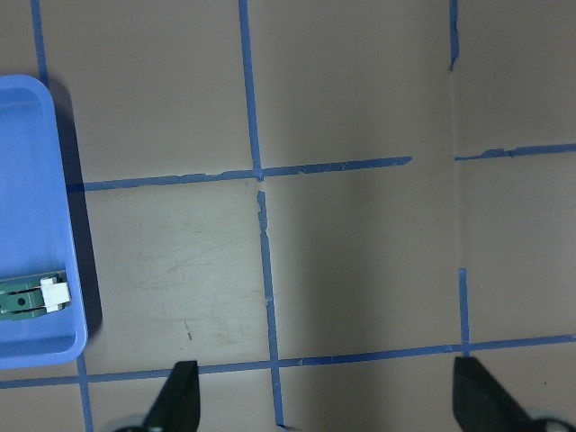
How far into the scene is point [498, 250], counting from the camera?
Close to 51.8 cm.
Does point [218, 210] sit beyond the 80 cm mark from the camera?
No
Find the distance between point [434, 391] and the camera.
53.6 cm, roughly.
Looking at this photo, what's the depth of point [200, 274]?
I'd say 51.7 cm.
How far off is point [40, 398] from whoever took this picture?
53.0 cm or so.
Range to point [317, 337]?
52.6 cm.
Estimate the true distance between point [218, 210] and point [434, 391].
About 36.0 cm apart.
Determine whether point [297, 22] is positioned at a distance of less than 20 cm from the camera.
No
